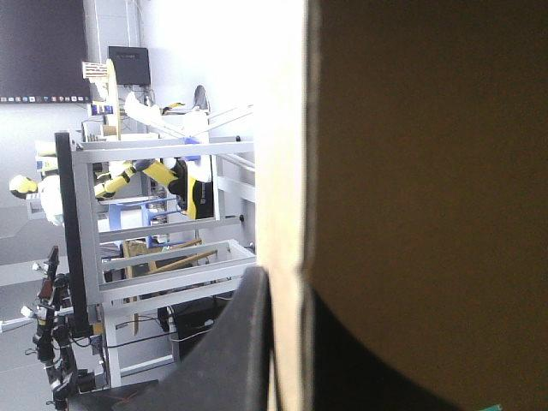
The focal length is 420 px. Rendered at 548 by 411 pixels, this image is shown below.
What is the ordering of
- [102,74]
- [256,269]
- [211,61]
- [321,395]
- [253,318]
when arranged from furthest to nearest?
[102,74] > [211,61] > [256,269] > [253,318] > [321,395]

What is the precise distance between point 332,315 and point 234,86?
8.078ft

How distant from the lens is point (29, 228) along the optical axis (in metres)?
4.155

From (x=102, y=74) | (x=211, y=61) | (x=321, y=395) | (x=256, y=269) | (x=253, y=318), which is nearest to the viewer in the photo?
(x=321, y=395)

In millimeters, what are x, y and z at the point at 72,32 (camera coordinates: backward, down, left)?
(-4176, -1481, 1933)

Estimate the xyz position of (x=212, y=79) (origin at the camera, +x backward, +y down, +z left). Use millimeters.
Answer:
(-2741, -681, 373)

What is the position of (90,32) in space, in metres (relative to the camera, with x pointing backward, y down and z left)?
(-4.250, -1.508, 1.790)

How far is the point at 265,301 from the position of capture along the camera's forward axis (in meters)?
0.095

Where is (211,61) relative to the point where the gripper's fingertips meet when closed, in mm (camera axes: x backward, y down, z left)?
(-2622, -828, 385)

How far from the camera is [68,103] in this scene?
166.59 inches

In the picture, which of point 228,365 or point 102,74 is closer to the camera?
point 228,365

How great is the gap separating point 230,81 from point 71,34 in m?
2.542

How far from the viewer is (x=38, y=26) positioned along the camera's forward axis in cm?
403.2

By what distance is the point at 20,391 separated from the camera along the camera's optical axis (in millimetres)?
3060

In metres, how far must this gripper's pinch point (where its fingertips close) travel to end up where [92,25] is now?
4.776

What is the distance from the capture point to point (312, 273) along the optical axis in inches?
3.54

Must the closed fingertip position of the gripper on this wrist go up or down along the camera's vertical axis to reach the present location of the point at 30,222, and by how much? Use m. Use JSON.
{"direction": "down", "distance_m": 0.336}

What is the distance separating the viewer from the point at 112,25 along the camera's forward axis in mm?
4351

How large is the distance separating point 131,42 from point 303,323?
4820 mm

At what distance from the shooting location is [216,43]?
2.634 metres

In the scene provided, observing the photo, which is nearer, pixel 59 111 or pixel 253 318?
pixel 253 318

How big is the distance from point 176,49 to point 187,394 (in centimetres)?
356.5

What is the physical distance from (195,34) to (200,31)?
0.409 ft

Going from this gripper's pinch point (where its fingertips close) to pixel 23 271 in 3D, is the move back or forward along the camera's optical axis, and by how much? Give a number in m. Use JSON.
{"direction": "forward", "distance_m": 4.019}

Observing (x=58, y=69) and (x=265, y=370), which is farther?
(x=58, y=69)

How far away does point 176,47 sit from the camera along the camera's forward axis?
3367 millimetres
